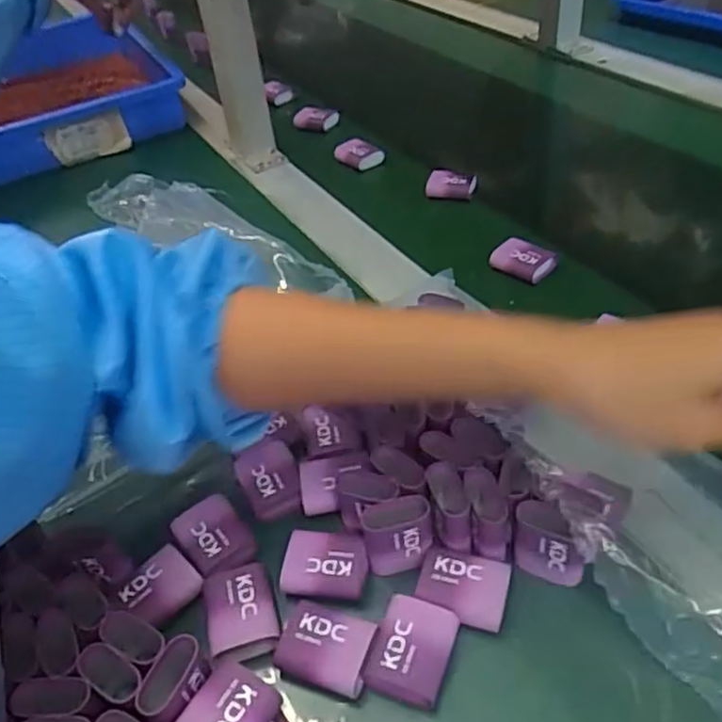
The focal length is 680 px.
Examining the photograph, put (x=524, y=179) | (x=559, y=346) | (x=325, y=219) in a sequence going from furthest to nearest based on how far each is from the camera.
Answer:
(x=524, y=179) > (x=325, y=219) > (x=559, y=346)

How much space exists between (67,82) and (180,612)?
0.844 m

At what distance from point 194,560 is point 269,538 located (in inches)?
1.65

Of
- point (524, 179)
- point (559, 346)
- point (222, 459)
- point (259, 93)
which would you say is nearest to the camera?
point (559, 346)

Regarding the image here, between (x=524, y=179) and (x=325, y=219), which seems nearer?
(x=325, y=219)

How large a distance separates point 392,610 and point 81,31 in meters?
0.996

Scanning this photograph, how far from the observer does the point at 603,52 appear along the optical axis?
83.3cm

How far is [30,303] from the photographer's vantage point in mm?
261

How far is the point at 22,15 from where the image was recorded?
26.61 inches

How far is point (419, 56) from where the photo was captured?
3.298ft

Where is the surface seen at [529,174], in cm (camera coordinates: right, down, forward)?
(33.4, -36.9, 134.5)

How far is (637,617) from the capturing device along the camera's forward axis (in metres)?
0.306

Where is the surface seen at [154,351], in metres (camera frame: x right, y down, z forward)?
(-0.093, -0.004, 0.305)

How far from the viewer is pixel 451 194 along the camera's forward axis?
634 millimetres

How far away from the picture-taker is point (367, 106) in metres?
1.265

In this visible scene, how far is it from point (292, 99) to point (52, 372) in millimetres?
678

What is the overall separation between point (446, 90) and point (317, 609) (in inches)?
35.27

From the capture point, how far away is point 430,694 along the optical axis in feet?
0.983

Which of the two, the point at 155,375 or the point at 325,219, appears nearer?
the point at 155,375

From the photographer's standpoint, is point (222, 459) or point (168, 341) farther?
point (222, 459)

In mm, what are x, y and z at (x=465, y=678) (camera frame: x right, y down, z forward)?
(49, 148, 318)

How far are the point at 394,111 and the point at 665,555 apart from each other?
1035mm

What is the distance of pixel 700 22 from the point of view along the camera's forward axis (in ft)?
2.765
